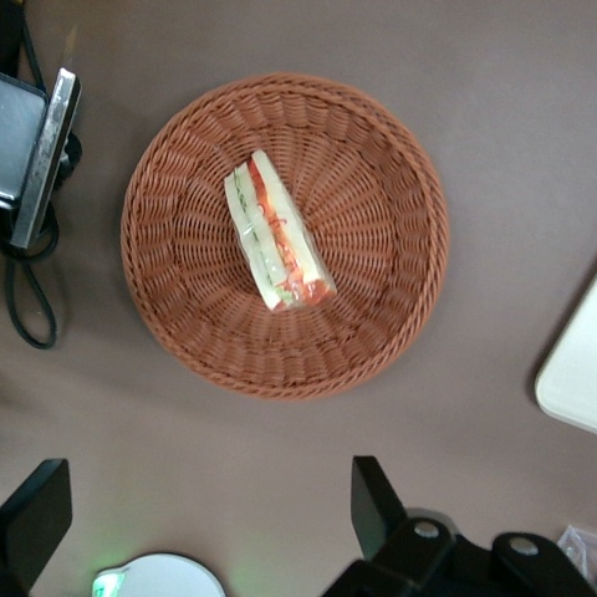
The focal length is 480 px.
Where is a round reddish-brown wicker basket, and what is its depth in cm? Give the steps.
Position in the image: (358, 174)
Edges: (122, 236), (448, 236)
Span in pixels = 448 − 122 = 326 px
Actual span ≈ 28.9 cm
Depth = focal length × actual span / span in pixels = 480 × 28.9 / 326 = 42.6 cm
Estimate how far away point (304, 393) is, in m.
0.467
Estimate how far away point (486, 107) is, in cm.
43.6
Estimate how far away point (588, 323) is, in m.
0.481
